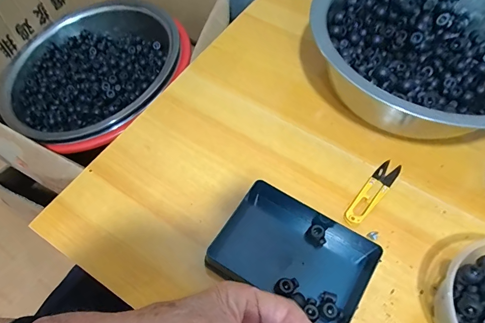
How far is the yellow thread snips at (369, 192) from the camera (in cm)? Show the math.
Edge pixels: (398, 164), (349, 223)
Real size ≈ 9.0 cm
Size in pixels = √((398 - 349)² + (223 - 164)²) = 77 px
Focal length ≈ 350 px
Distance from the camera = focal length × real size / size in pixels = 350 × 9.0 / 77 = 40.9 cm
